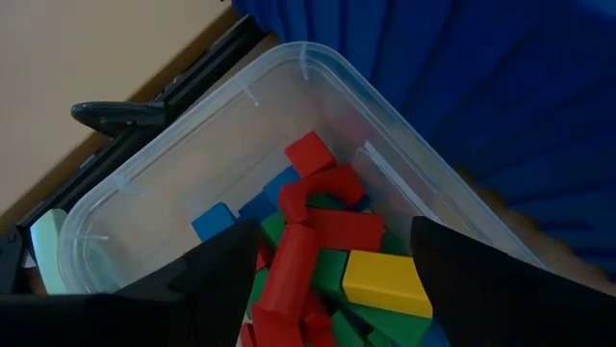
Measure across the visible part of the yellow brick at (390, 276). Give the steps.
Physical span ≈ 3.8 cm
Edge pixels: (385, 308), (395, 255)
Span in pixels = √((395 - 385)² + (308 - 255)²) = 54 px
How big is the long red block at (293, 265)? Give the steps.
Physical span ≈ 5.8 cm
Edge pixels: (278, 313), (307, 227)
Span in pixels = √((307 - 278)² + (313 - 227)²) = 91 px
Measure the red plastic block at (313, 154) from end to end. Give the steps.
Physical span ≈ 2.9 cm
Edge pixels: (294, 166), (326, 146)
Span in pixels = √((326 - 294)² + (166 - 146)²) = 38 px
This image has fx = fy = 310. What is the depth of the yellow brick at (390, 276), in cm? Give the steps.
Distance = focal length · physical span / span in pixels = 310 · 3.8 / 54 = 21.8 cm
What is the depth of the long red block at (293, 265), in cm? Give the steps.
Distance = focal length · physical span / span in pixels = 310 · 5.8 / 91 = 19.8 cm
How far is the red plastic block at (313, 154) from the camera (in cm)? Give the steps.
Distance = focal length · physical span / span in pixels = 310 · 2.9 / 38 = 23.7 cm
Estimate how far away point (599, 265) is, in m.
0.241
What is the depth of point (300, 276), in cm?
20.8
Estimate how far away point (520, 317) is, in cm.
6.0
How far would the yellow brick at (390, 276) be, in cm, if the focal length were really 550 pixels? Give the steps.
Distance = focal length · physical span / span in pixels = 550 · 3.8 / 54 = 38.7 cm
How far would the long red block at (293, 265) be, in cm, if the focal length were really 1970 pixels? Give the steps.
Distance = focal length · physical span / span in pixels = 1970 · 5.8 / 91 = 125.6 cm
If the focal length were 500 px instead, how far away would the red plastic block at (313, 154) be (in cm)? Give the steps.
Distance = focal length · physical span / span in pixels = 500 · 2.9 / 38 = 38.2 cm
